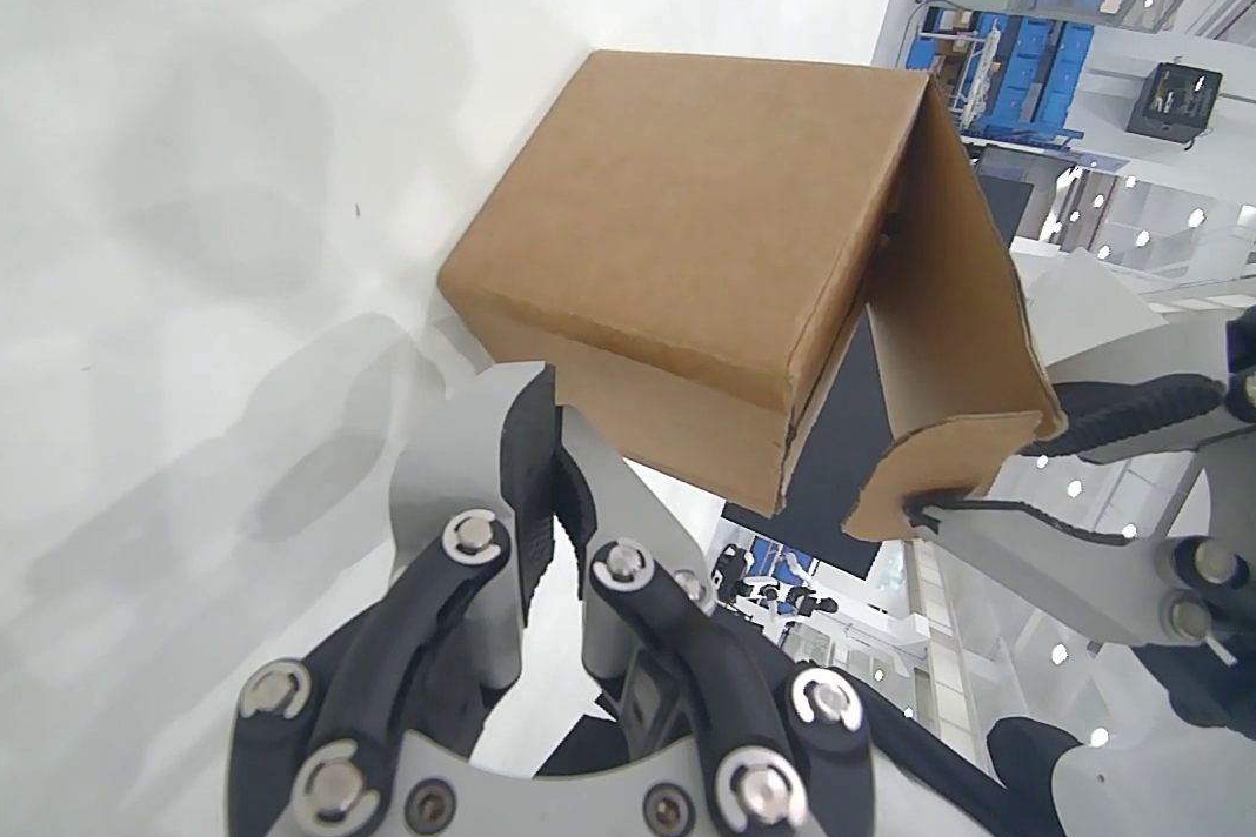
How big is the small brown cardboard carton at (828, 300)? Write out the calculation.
True size ≈ 12.1 cm
Endpoints: (553, 107), (1029, 441)
Size in the image = sqrt((1029 - 553)^2 + (441 - 107)^2) = 581 px
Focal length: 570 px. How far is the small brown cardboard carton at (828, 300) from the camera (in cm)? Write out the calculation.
Distance = focal length * true size / size in the image = 570 * 12.1 / 581 = 11.9 cm
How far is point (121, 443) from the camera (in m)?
0.082
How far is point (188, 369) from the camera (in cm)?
8.7
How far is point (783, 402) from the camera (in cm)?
9.6
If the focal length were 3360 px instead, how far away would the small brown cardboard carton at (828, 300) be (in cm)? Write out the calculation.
Distance = focal length * true size / size in the image = 3360 * 12.1 / 581 = 70.0 cm
